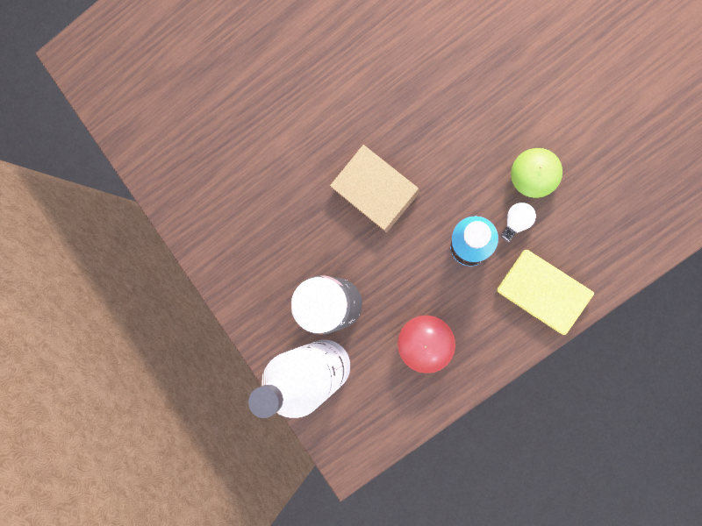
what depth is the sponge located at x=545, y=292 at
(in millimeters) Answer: 800 mm.
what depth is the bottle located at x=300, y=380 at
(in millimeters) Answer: 644 mm.
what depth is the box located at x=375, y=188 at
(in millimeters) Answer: 834 mm.
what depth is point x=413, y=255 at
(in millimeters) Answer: 857 mm.
